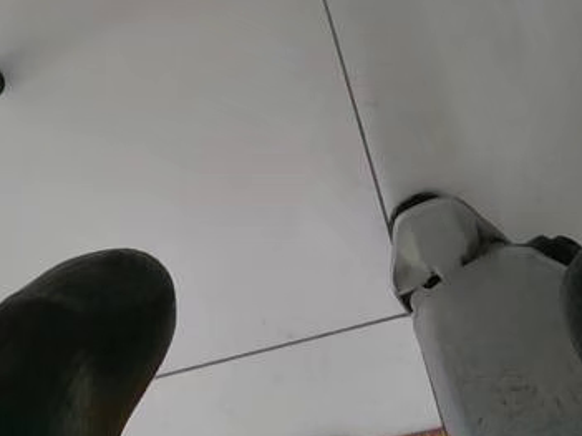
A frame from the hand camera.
camera to the spot at pixel (277, 358) longer than camera to the spot at pixel (38, 302)? (Y/N)
=> Y
From this vantage point, how far off is the spot at pixel (292, 271) in centimetres?
=> 63.2 cm
Say how far the spot at pixel (78, 164) is from the spot at pixel (292, 271). Give it in centimetres.
=> 22.7 cm
How much distance lies between the spot at pixel (38, 302) and the spot at pixel (322, 385), point to point in centimetres?
=> 57.6 cm
The spot at pixel (309, 166) — depth in centimetres?
=> 61.5 cm
What's the distance from my viewpoint to the spot at pixel (322, 385) in centimetres?
=> 62.9 cm
